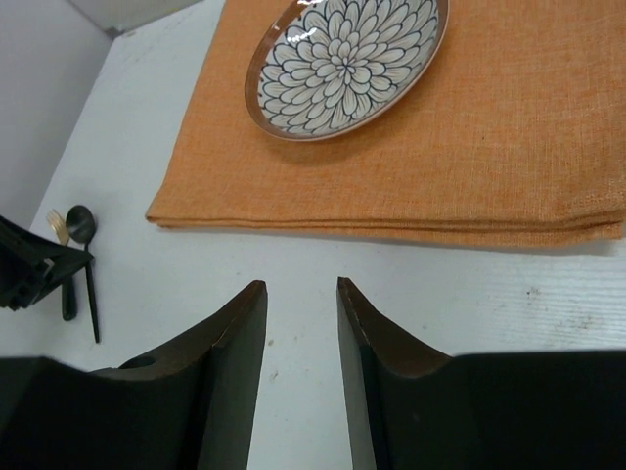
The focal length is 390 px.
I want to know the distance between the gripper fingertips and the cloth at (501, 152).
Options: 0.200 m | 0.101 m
0.200 m

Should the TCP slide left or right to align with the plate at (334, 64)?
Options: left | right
right

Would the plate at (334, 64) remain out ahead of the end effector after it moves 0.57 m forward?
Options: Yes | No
No

